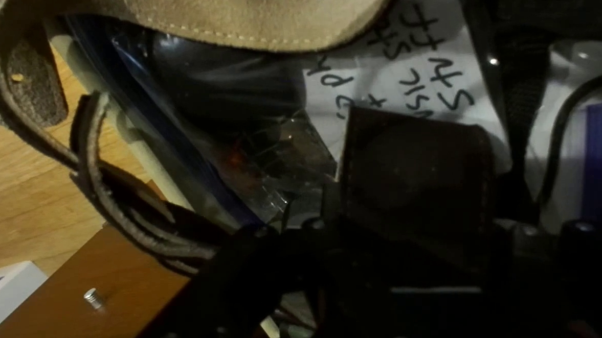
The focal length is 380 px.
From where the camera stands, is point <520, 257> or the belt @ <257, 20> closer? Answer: Point <520, 257>.
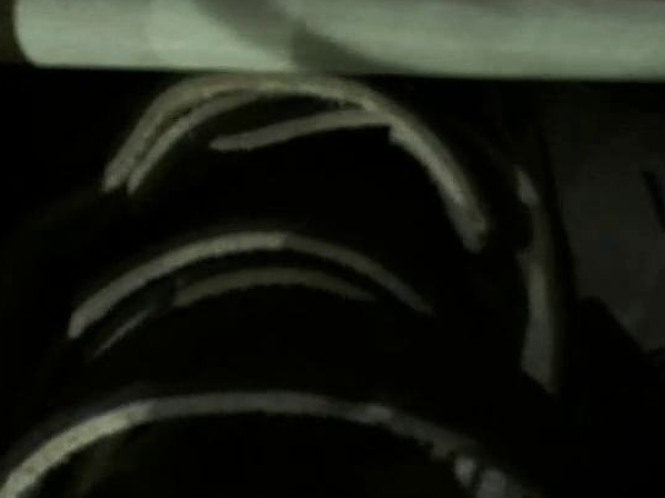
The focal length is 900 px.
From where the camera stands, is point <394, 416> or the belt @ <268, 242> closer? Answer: Point <394, 416>.
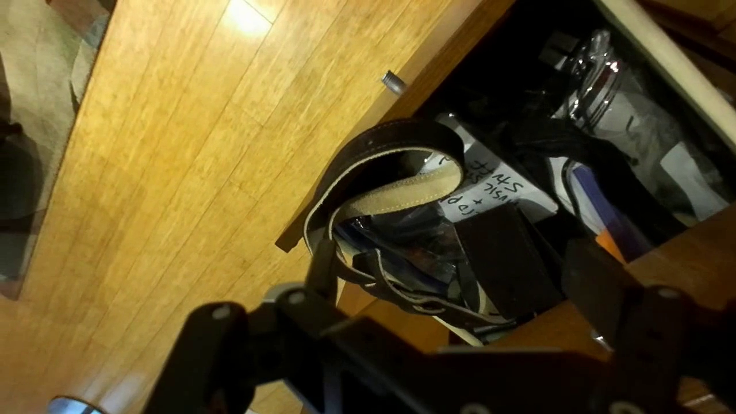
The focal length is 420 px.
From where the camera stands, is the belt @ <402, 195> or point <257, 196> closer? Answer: The belt @ <402, 195>.
